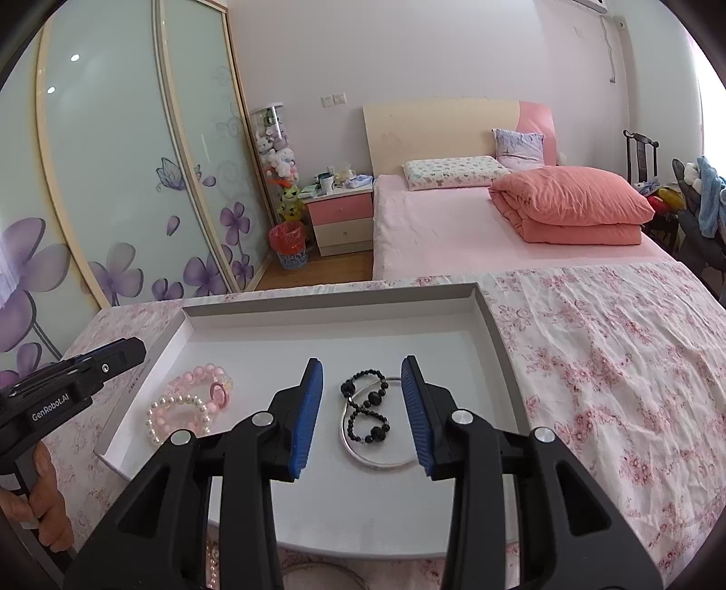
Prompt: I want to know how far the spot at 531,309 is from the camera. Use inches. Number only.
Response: 10

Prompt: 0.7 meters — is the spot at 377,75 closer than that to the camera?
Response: No

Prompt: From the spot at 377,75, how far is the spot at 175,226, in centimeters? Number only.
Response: 167

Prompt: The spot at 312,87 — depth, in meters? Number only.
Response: 1.63

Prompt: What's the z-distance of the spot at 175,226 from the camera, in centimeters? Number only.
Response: 115

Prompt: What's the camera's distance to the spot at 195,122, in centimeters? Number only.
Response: 119

